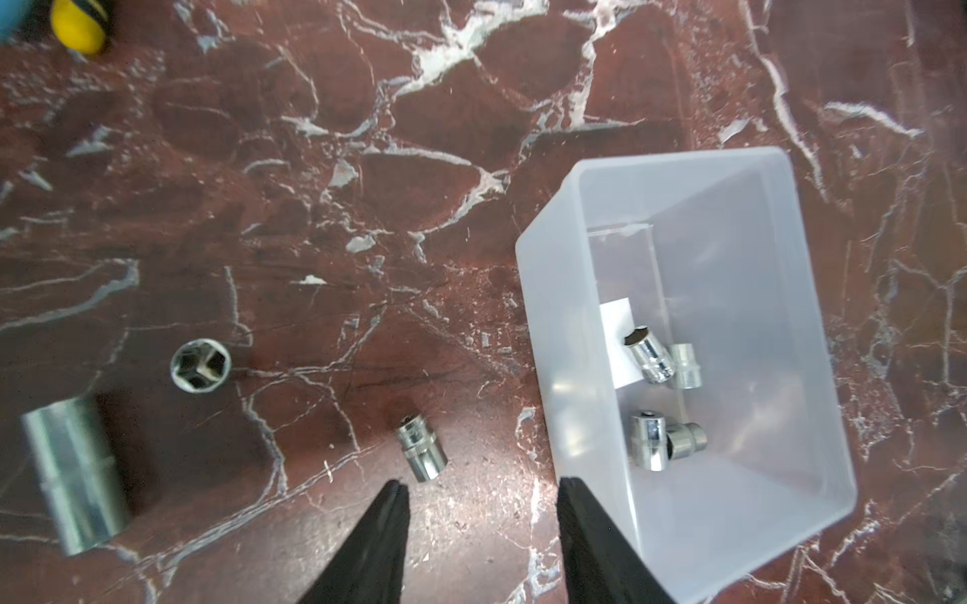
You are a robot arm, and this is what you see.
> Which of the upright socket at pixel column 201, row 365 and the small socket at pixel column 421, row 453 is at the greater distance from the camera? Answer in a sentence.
For the upright socket at pixel column 201, row 365 versus the small socket at pixel column 421, row 453, the deeper object is the small socket.
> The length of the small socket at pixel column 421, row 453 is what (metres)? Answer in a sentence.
The longest side of the small socket at pixel column 421, row 453 is approximately 0.030 metres.
